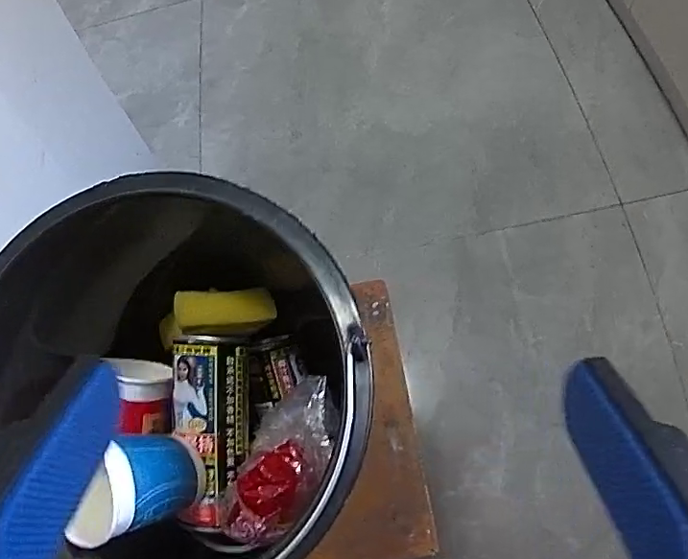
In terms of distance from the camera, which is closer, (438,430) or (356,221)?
(438,430)

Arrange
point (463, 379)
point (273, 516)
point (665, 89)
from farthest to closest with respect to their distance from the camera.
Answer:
point (665, 89) → point (463, 379) → point (273, 516)

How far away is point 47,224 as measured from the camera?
12.04 inches

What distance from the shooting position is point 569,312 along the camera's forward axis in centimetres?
92.3

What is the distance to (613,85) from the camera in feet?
3.528

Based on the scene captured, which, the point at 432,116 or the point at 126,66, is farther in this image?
the point at 126,66

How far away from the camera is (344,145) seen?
1.087m

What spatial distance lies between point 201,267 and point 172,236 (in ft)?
0.127

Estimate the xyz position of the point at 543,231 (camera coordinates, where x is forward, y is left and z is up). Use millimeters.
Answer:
(979, -346, 77)

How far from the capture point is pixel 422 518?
451mm

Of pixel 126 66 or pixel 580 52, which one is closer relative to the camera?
pixel 580 52

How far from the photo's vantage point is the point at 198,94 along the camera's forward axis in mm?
1177

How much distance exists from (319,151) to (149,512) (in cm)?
87.9

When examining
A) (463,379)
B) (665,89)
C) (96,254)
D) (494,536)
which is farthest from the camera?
(665,89)

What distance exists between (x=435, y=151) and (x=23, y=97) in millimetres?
730

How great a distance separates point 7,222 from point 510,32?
3.478 ft

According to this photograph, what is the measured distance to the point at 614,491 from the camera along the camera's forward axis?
8.9cm

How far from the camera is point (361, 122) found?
1.102m

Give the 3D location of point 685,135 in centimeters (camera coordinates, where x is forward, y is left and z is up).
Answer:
(101.4, -68.8, 26.8)

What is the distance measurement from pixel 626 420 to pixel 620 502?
14 millimetres

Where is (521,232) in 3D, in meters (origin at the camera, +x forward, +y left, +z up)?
(0.984, -0.306, 0.077)

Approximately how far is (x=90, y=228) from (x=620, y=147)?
39.40 inches

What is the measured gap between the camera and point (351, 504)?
45.9 centimetres
